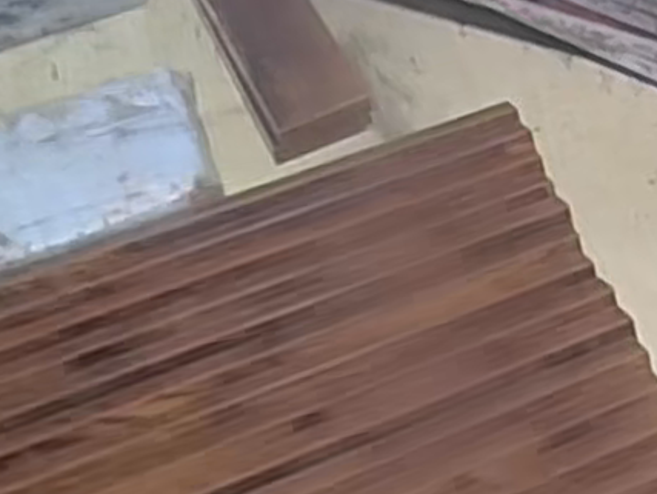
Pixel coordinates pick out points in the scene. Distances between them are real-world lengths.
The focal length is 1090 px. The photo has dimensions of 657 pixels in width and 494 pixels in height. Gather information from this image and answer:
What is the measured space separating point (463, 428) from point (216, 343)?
12.9 centimetres

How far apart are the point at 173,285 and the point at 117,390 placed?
0.061 meters

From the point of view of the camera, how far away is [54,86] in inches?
28.80

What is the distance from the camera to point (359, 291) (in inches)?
21.43

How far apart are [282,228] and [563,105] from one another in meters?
0.213

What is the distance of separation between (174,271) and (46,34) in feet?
0.866

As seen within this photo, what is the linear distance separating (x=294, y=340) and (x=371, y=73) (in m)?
0.235

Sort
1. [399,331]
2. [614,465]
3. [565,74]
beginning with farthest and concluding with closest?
[565,74] → [399,331] → [614,465]

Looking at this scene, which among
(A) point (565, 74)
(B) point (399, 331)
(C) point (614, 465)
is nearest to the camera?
(C) point (614, 465)

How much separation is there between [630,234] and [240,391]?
24.2cm

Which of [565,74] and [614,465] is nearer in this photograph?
[614,465]

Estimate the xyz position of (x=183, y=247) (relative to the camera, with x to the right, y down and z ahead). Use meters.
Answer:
(-0.074, -0.001, 0.581)

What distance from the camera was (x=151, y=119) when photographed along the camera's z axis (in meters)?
0.622

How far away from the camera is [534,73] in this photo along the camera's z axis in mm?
690

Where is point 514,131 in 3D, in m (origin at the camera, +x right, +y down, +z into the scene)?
(0.103, -0.064, 0.594)

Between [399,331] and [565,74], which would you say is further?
[565,74]

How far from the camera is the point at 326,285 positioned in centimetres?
55.0

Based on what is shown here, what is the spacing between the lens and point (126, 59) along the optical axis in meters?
0.745

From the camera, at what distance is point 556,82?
0.685m

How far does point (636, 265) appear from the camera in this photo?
600 millimetres

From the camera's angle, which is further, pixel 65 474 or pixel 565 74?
pixel 565 74

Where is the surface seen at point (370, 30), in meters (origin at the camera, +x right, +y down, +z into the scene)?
(0.028, -0.147, 0.728)

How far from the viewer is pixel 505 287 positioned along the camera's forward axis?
53.5cm
